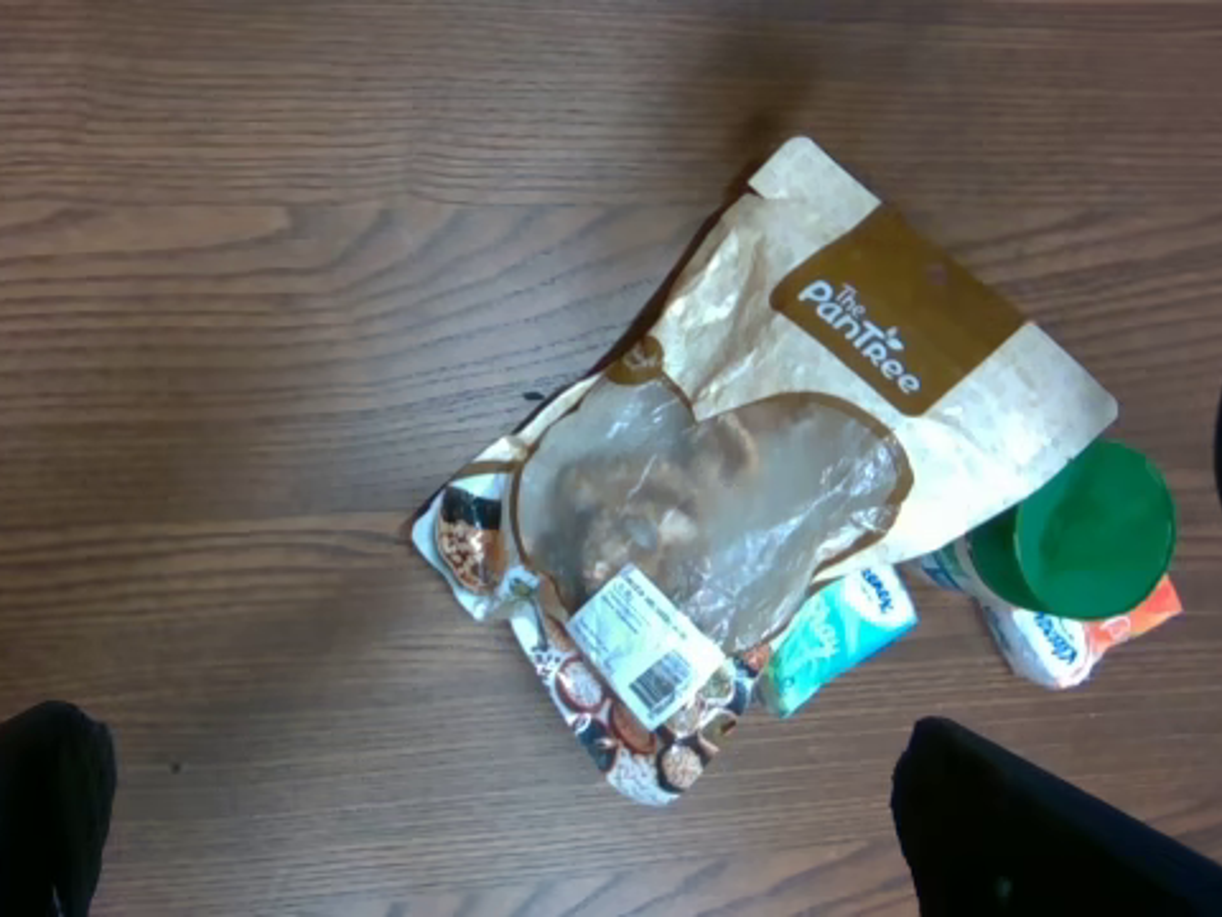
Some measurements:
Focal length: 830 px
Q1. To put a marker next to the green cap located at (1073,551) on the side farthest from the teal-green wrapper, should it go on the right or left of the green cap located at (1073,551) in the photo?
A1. right

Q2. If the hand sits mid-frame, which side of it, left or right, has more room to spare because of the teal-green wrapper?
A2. left

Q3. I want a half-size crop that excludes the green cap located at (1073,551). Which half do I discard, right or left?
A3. right

